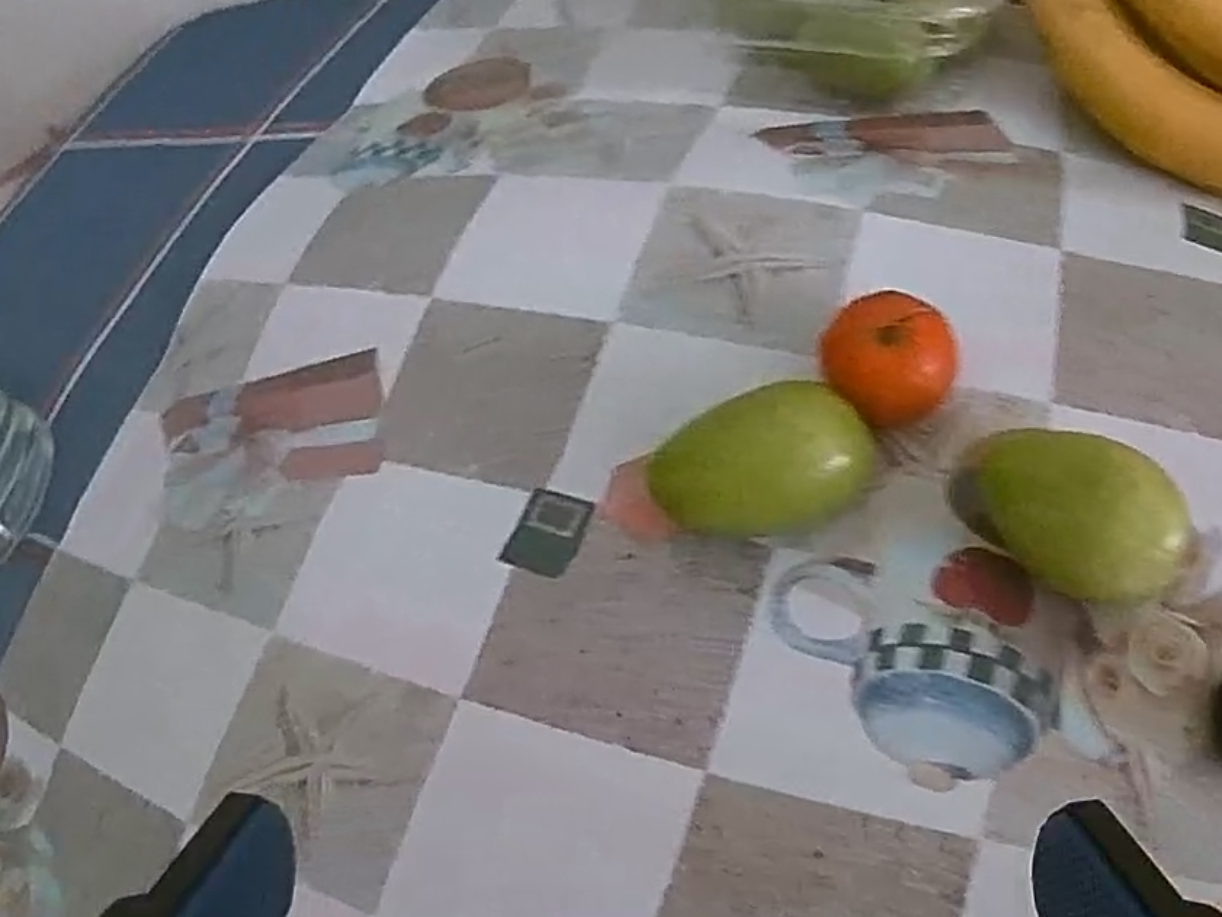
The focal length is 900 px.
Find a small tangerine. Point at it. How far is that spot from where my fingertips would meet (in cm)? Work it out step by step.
Where the fingertips would meet: pixel (652, 773), depth ≈ 13.1 cm
Small tangerine: pixel (885, 356), depth ≈ 22.3 cm
Ahead = object depth - fingertip depth = 22.3 - 13.1 = 9.2 cm
Right of the fingertips ≈ 6.0 cm
Down from the fingertips ≈ -8.2 cm
Distance = sqrt(ahead^2 + right^2 + down^2) = sqrt(9.2^2 + 6.0^2 + (-8.2)^2) = 13.7 cm
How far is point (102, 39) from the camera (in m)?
0.540
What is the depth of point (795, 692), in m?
0.215
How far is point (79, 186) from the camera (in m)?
0.415
